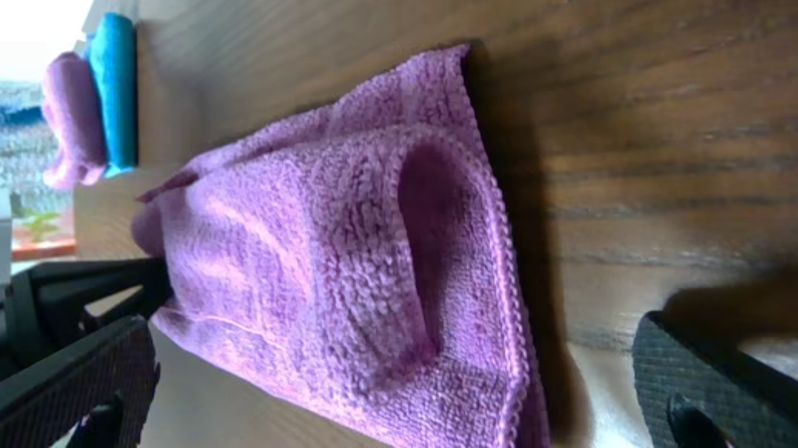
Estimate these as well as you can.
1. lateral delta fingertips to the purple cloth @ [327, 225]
left 0.6 inches
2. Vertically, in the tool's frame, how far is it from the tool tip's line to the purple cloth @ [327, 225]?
up 0.4 inches
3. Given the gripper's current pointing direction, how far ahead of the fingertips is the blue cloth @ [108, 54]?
14.6 inches
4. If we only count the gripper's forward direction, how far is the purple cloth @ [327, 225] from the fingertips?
1.2 inches
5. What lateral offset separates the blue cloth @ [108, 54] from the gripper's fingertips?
left 9.8 inches
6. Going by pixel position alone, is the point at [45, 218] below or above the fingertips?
above
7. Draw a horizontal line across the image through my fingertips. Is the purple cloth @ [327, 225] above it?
yes
